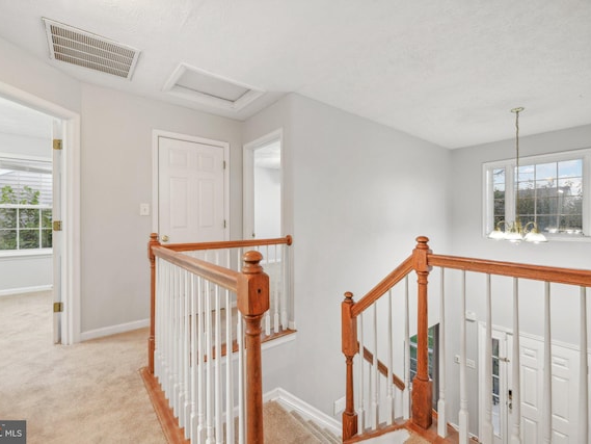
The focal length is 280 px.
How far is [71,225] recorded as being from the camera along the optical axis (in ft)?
8.00

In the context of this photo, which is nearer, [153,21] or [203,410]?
[203,410]

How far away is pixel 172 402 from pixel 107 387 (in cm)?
64

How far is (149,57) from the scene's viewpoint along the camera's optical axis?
2.17 m

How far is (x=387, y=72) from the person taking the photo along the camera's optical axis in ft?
8.17

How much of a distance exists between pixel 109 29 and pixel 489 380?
9.88 ft

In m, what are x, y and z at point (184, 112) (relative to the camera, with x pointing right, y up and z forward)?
(-1.26, 1.24, 3.11)

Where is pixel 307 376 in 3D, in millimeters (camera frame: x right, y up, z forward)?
(122, -1566, 2819)

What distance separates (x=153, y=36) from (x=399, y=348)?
4.60 metres

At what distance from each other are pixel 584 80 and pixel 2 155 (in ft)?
23.1

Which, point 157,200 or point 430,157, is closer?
point 157,200

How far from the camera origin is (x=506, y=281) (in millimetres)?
4573

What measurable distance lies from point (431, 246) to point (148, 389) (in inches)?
177

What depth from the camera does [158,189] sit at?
2.94m

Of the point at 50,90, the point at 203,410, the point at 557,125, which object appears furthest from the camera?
the point at 557,125

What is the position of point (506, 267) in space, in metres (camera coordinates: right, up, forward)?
(0.94, -0.20, 1.28)

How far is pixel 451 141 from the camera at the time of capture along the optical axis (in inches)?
187

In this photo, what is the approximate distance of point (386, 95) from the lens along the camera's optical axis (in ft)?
9.68

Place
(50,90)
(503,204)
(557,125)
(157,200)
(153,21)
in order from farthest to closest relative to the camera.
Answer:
(503,204) > (557,125) > (157,200) > (50,90) > (153,21)

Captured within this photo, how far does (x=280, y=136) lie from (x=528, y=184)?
4.18 m

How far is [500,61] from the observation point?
2338 mm

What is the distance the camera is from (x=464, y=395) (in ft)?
4.58

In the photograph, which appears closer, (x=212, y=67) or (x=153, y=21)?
(x=153, y=21)
